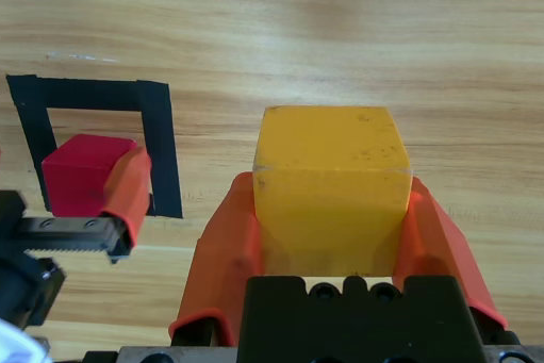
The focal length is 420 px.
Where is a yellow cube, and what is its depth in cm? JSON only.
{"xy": [332, 174], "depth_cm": 11.2}
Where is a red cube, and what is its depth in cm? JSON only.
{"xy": [77, 169], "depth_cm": 24.1}
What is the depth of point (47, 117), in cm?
27.1
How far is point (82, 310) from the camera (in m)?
0.356
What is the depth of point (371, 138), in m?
0.124
